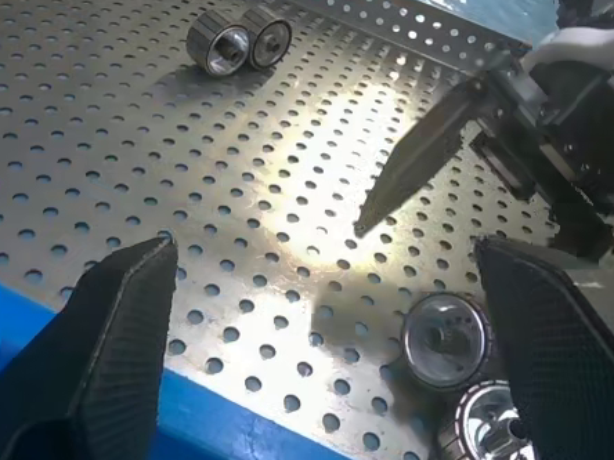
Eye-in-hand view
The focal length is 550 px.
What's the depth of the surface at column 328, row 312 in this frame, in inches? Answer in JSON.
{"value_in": 8.9}
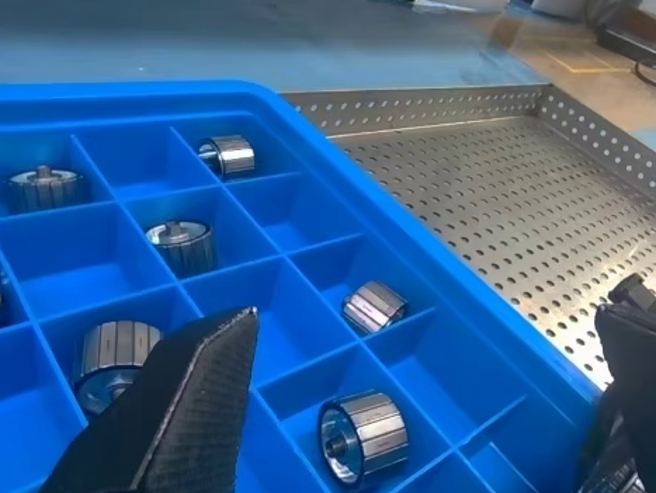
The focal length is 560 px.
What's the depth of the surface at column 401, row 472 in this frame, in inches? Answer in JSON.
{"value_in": 7.9}
